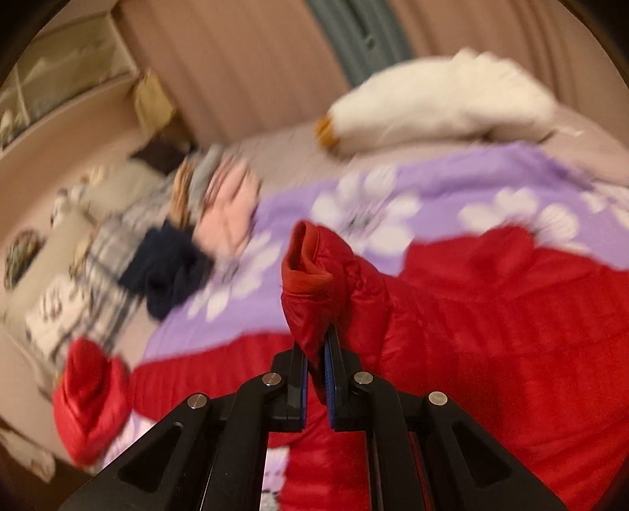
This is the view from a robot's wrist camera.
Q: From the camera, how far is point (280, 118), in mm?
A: 1084 mm
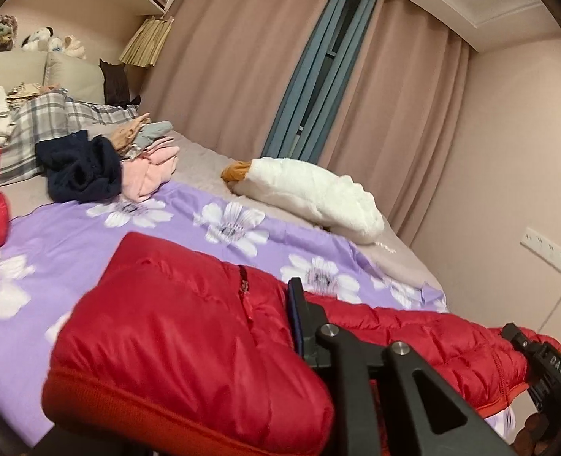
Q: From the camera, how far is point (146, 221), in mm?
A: 518 mm
